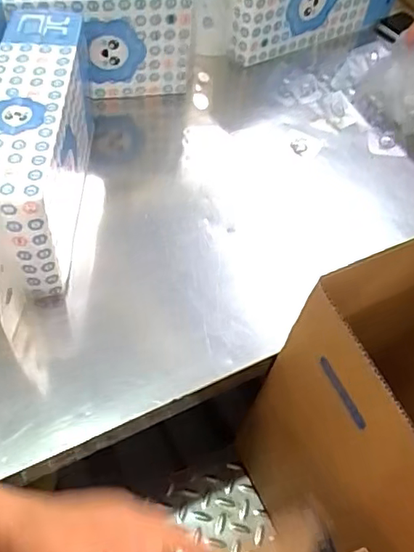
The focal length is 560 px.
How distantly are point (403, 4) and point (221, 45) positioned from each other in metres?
0.539

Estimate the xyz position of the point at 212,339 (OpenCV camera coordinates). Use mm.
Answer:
(6, 73, 634)

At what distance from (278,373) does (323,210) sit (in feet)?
0.815

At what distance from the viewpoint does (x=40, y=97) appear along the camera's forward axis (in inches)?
23.76

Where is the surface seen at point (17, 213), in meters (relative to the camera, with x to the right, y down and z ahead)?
(-0.176, -0.058, 0.520)

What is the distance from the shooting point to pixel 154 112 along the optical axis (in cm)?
88.3

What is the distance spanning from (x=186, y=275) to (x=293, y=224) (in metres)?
0.160

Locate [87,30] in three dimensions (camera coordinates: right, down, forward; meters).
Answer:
(-0.157, -0.322, 0.744)

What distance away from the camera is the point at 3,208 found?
0.514 meters

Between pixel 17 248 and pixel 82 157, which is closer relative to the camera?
pixel 17 248

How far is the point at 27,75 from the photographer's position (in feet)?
2.026

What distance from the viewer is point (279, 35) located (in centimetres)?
92.2

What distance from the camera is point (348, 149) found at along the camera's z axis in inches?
32.98

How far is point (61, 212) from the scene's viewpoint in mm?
618

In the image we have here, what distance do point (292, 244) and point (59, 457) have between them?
15.07 inches

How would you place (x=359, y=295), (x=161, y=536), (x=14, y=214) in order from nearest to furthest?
1. (x=161, y=536)
2. (x=14, y=214)
3. (x=359, y=295)

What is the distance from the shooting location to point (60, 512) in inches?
14.06

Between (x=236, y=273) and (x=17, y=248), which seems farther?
(x=236, y=273)

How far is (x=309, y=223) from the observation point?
0.744 metres

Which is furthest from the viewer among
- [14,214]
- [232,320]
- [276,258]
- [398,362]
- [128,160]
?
[128,160]

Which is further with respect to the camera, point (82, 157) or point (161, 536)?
point (82, 157)

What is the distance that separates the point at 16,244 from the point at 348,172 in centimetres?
48.1

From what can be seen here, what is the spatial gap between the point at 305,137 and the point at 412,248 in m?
0.339
